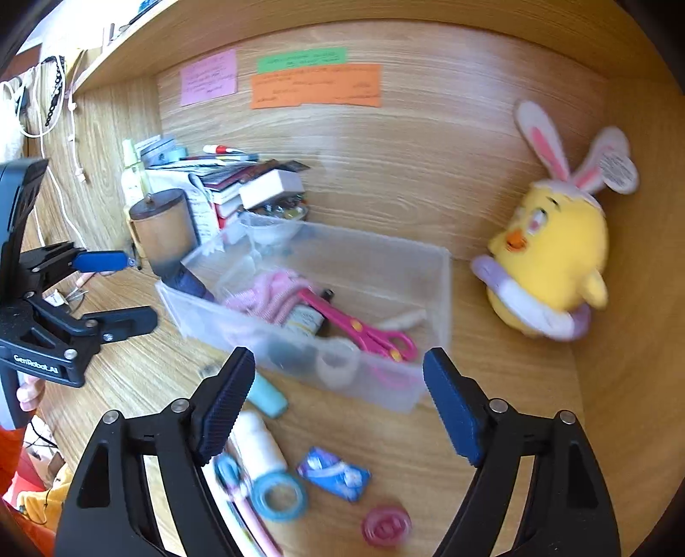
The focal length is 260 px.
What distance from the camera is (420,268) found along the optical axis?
28.5 centimetres

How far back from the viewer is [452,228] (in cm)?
35.8

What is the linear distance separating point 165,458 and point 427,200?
38.5 cm

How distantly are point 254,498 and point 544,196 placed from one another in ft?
1.21

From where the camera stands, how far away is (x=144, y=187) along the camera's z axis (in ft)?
1.03

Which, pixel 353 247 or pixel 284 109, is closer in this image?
pixel 353 247

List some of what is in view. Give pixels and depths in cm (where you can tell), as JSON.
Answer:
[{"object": "teal tube", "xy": [268, 396], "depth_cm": 20.2}, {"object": "yellow plush chick", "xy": [552, 262], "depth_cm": 18.6}, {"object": "blue packet", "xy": [334, 474], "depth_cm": 15.6}, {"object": "clear plastic bin", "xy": [441, 274]}, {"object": "white tape roll", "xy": [338, 362], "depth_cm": 17.8}, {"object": "red disc", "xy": [385, 525]}]

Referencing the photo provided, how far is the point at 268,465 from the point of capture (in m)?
0.14

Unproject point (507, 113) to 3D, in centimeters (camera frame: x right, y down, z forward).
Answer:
(21.4, -21.5, 22.9)

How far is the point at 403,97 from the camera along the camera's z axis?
27.2 cm

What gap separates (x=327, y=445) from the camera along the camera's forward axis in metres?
0.18

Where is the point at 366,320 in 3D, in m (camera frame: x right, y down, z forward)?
(0.031, 0.039, 0.287)

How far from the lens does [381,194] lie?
0.37m

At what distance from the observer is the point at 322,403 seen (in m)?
0.21

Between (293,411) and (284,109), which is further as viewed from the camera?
(284,109)

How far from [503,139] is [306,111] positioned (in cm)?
27.7

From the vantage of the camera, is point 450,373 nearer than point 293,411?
Yes

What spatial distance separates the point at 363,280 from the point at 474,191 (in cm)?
19.9
